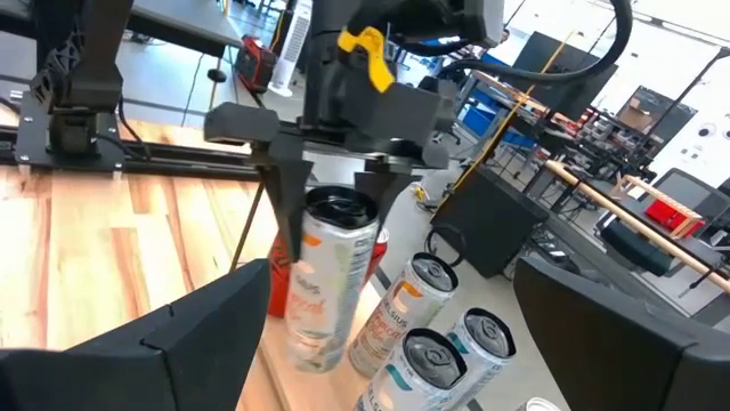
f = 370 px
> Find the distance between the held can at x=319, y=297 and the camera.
269 millimeters.
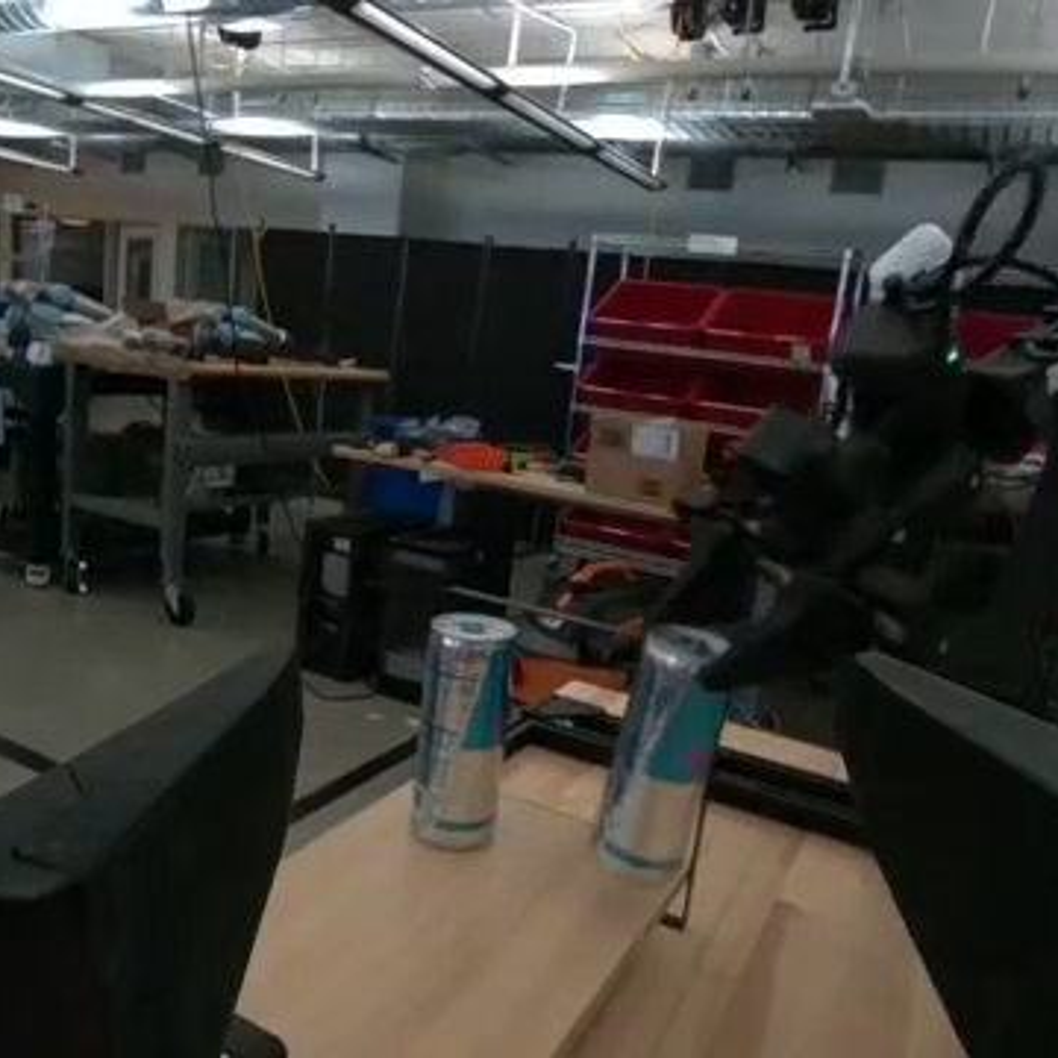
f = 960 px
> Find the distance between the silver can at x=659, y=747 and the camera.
517 millimeters.
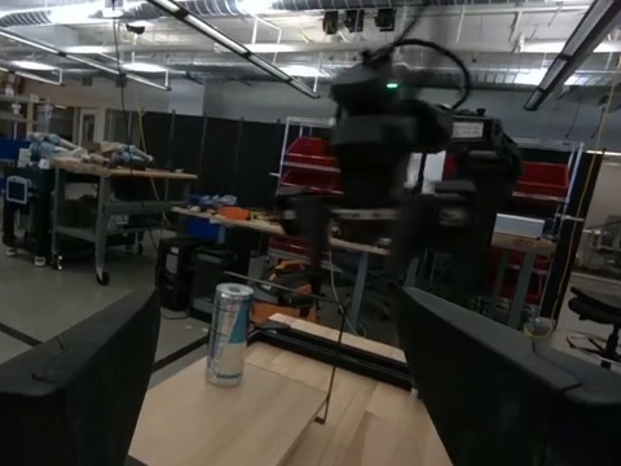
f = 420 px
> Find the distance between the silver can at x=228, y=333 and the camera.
571 millimeters.
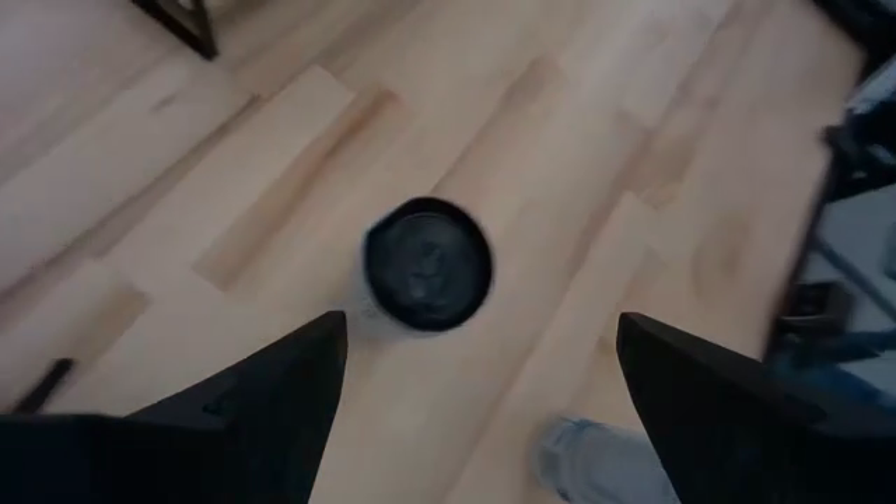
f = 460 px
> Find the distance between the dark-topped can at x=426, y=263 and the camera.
183 millimeters.
